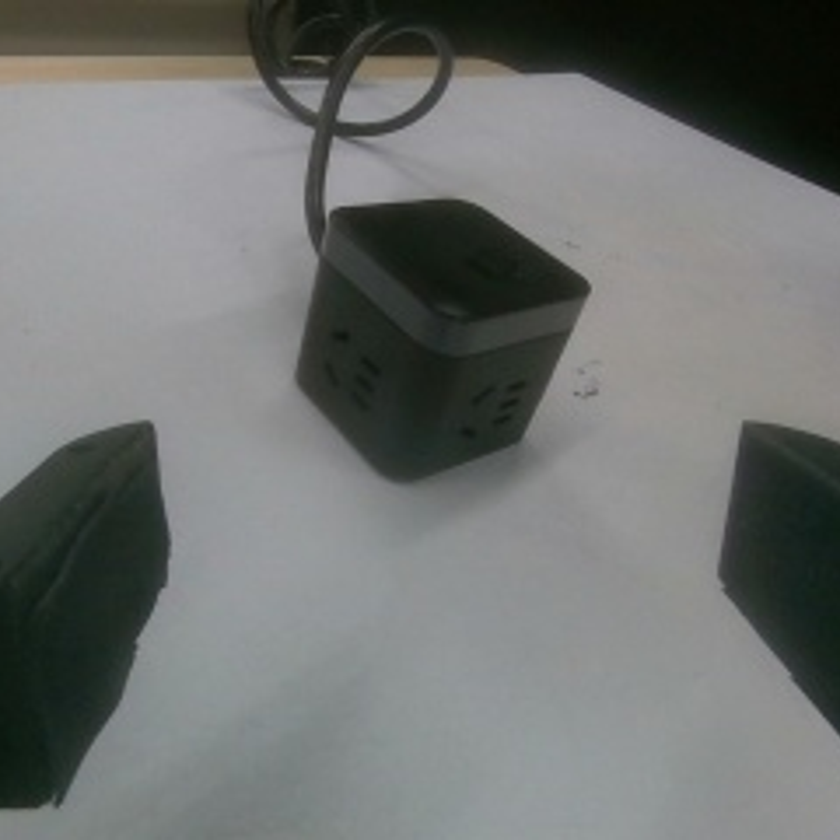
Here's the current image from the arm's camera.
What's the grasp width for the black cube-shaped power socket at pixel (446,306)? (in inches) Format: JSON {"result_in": 2.9}
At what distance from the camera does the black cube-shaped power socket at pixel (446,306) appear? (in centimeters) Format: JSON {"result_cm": 18.4}
